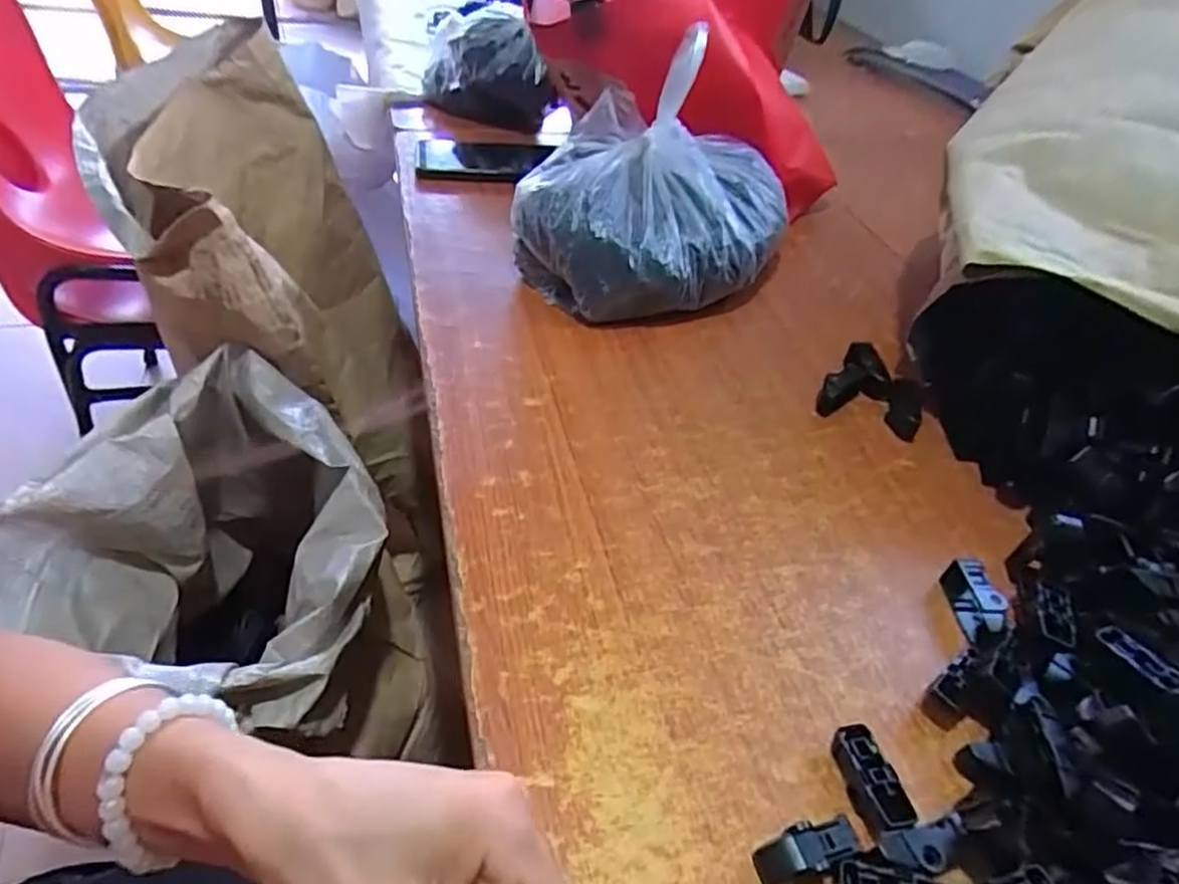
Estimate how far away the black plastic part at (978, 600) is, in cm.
40.0
